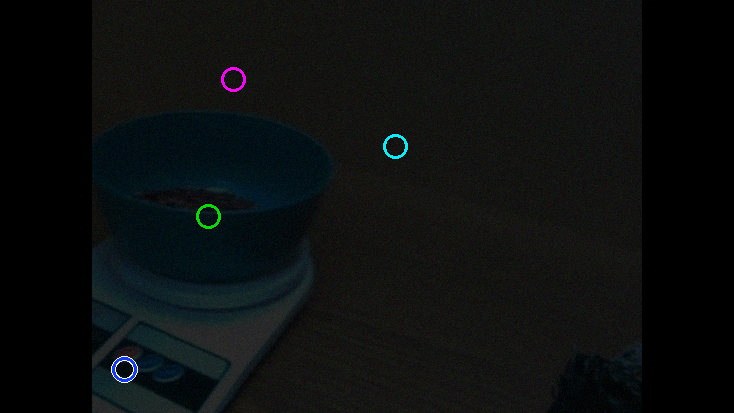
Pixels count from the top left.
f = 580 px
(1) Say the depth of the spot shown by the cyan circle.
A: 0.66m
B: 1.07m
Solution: A
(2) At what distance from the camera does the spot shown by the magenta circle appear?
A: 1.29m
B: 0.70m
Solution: B
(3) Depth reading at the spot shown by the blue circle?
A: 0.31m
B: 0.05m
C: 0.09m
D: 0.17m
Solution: A
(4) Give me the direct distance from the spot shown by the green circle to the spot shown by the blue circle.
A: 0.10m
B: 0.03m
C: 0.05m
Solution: A
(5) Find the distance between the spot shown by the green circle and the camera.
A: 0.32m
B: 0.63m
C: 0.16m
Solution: A
